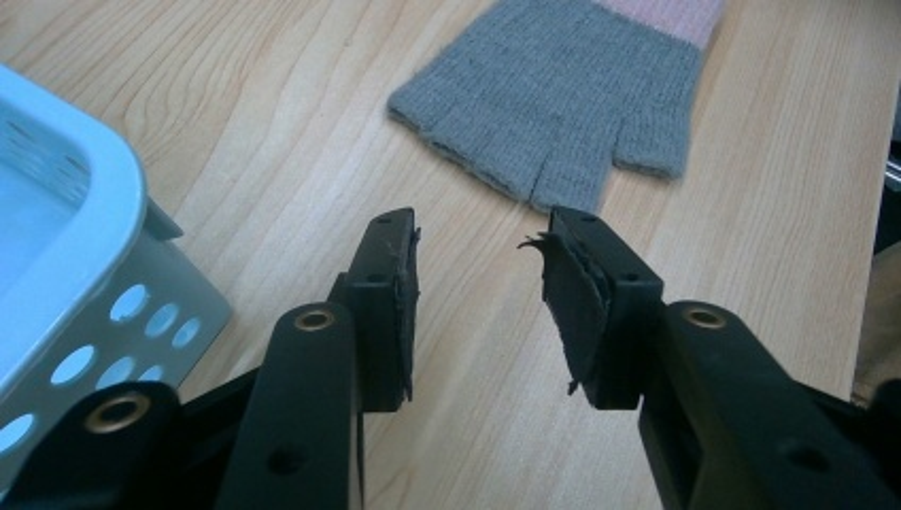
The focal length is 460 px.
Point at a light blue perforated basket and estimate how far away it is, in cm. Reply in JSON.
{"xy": [113, 313], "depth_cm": 9.4}
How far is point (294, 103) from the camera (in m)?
0.187
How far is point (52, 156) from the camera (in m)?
0.096
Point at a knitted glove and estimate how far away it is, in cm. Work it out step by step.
Position in the image: (551, 98)
Endpoints: (389, 106), (691, 106)
Apparent size = 691 - 389 = 302 px
Real size ≈ 12.9 cm
Distance = focal length * real size / apparent size = 460 * 12.9 / 302 = 19.6 cm
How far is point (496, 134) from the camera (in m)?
0.186
